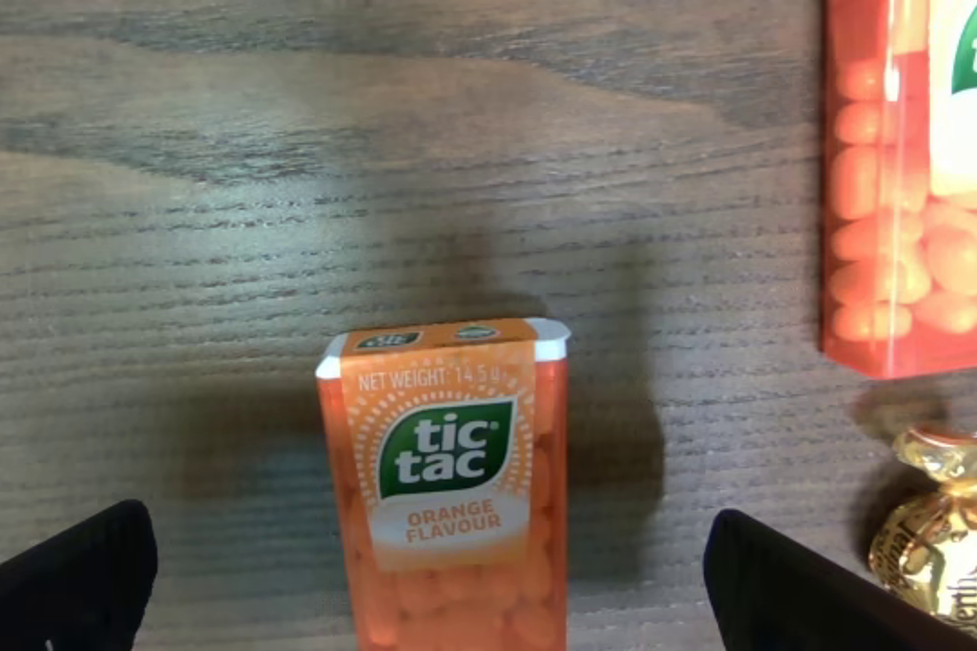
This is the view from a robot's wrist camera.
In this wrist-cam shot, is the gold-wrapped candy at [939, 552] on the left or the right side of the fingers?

Right.

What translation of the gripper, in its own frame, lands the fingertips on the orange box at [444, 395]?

Right 0.3 cm, up 2.6 cm and forward 0.5 cm.

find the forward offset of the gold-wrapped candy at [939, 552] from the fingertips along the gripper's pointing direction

0.9 cm.

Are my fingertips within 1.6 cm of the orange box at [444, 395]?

No.

